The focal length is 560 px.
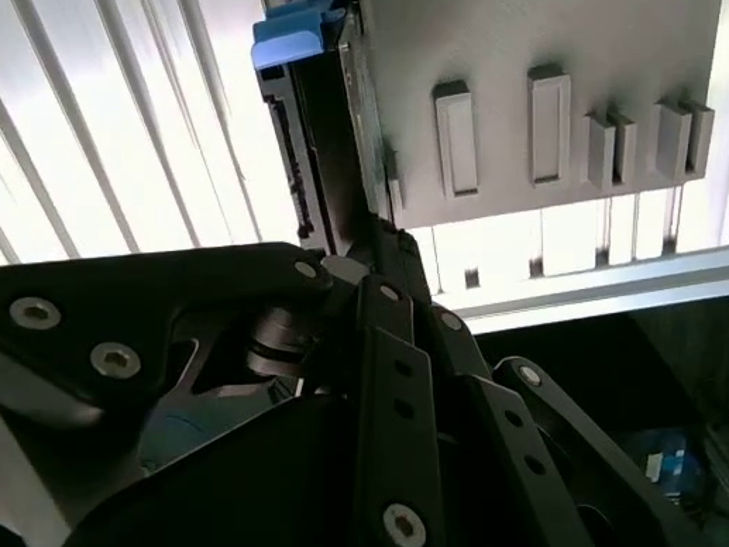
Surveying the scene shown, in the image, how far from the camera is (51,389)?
0.07m

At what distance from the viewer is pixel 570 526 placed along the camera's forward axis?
74mm

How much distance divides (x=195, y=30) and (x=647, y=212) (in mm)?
268

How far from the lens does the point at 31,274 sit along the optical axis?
0.255 ft

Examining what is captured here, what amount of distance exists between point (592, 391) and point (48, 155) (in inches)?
46.80

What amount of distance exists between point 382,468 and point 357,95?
0.12m

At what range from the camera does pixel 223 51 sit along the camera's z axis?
28.2 cm

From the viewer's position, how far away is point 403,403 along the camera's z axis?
0.278ft

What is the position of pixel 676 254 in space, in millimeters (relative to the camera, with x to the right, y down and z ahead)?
(190, -11, 345)

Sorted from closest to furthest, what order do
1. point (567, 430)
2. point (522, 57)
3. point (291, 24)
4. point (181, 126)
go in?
point (567, 430)
point (291, 24)
point (522, 57)
point (181, 126)

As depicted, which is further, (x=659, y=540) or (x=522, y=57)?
(x=522, y=57)

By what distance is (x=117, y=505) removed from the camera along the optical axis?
2.34 inches

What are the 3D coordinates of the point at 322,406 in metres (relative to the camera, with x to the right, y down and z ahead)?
(-0.007, 0.021, 0.087)

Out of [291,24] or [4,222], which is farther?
[4,222]

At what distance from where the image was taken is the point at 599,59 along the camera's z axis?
0.913ft

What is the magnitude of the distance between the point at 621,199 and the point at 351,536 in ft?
1.02

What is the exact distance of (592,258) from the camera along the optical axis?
34.4 centimetres

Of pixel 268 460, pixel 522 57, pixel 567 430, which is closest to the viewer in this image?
pixel 268 460

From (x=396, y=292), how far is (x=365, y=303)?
0.01 meters

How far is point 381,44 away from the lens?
0.900 feet

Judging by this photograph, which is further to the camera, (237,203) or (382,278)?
(237,203)

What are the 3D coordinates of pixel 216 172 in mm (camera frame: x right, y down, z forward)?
(-84, -57, 316)

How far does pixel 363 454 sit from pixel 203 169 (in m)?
0.27
